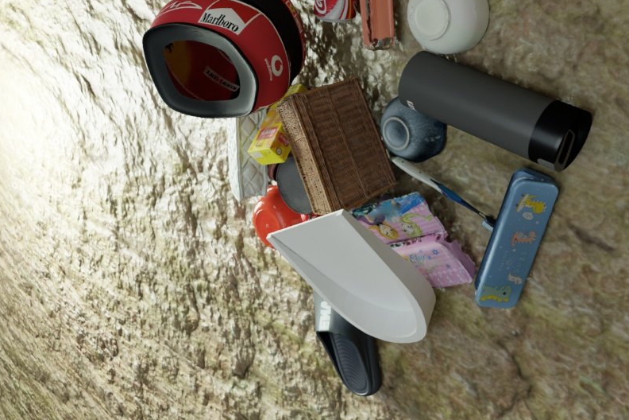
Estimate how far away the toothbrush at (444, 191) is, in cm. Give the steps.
Edges: (392, 155), (494, 226)
True span across the view ≈ 17.8 cm
Apparent span = √((494 − 392)² + (226 − 155)²) = 124 px
Focal length ≈ 730 px
Distance = focal length × true span ÷ apparent span = 730 × 17.8 ÷ 124 = 104.8 cm
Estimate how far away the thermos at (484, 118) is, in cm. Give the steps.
Edges: (401, 76), (584, 145)
True span across the view ≈ 25.4 cm
Apparent span = √((584 − 401)² + (145 − 76)²) = 196 px
Distance = focal length × true span ÷ apparent span = 730 × 25.4 ÷ 196 = 94.6 cm
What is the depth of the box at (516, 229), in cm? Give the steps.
Edges: (540, 172), (491, 307)
True span across the view ≈ 19.5 cm
Apparent span = √((540 − 491)² + (307 − 172)²) = 144 px
Distance = focal length × true span ÷ apparent span = 730 × 19.5 ÷ 144 = 98.9 cm
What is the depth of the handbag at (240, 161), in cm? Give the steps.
Edges: (246, 115), (249, 198)
True span across the view ≈ 14.5 cm
Apparent span = √((249 − 246)² + (198 − 115)²) = 83 px
Distance = focal length × true span ÷ apparent span = 730 × 14.5 ÷ 83 = 127.5 cm
